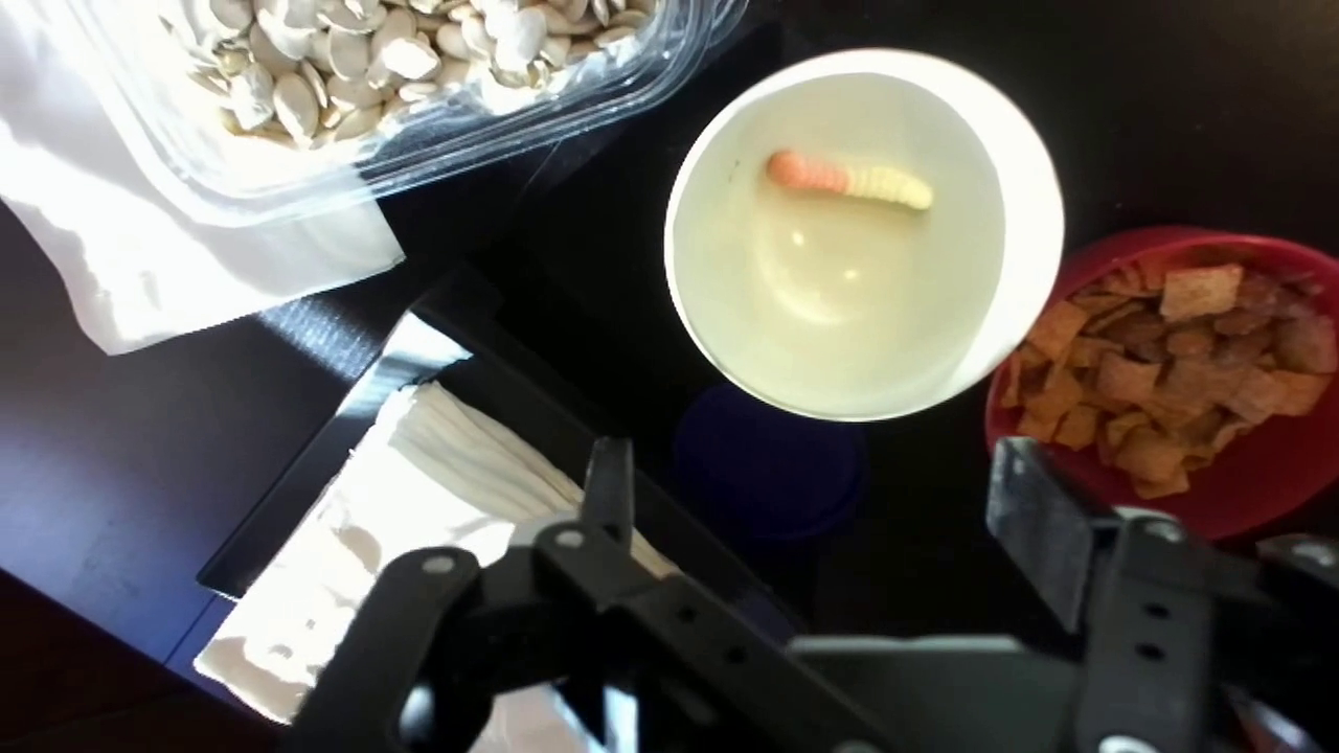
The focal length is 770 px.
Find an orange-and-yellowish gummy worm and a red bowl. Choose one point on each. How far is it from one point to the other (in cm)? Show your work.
Orange-and-yellowish gummy worm: at (849, 181), depth: about 25.8 cm
Red bowl: at (1250, 454), depth: about 28.2 cm
Difference in the image plane: about 17.9 cm
Depth difference = 28.2 - 25.8 = 2.4 cm
Distance = sqrt(difference in the image plane^2 + depth difference^2) = sqrt(17.9^2 + 2.4^2) = 18.1 cm
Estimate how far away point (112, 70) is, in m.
0.235
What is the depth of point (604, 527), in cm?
12.4
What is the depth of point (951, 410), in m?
0.318
